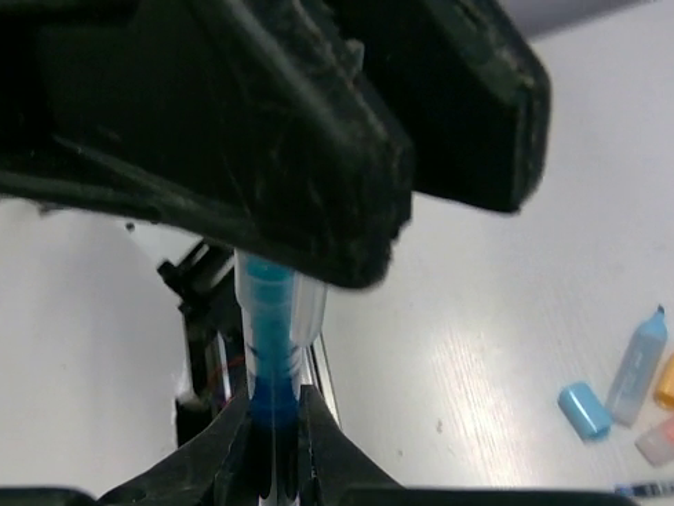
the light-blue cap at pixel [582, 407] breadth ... 1.0 inches
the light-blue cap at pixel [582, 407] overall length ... 1.9 inches
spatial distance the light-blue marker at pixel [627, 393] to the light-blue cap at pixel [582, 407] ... 1.5 inches
